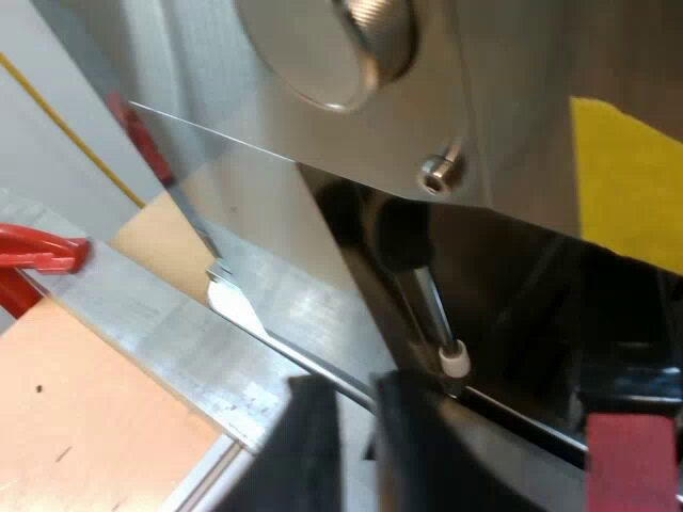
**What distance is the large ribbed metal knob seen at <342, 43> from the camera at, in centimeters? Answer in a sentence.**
Relative to the camera, the large ribbed metal knob seen at <342, 43> sits at a depth of 13.3 cm.

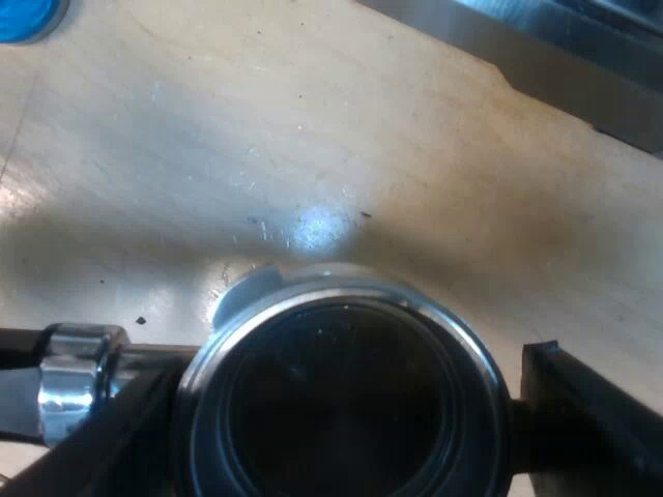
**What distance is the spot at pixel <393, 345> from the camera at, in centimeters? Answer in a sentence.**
Relative to the camera, the spot at pixel <393, 345> sits at a depth of 12.1 cm.

